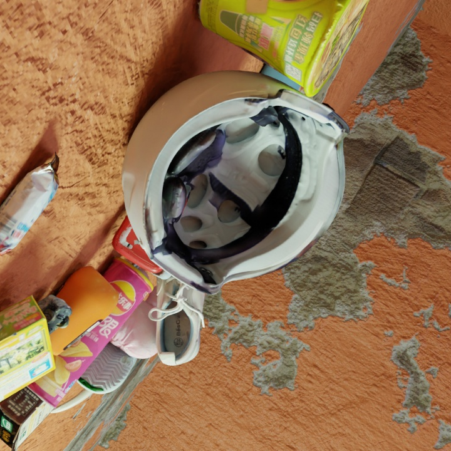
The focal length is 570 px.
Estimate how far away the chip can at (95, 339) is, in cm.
78.5
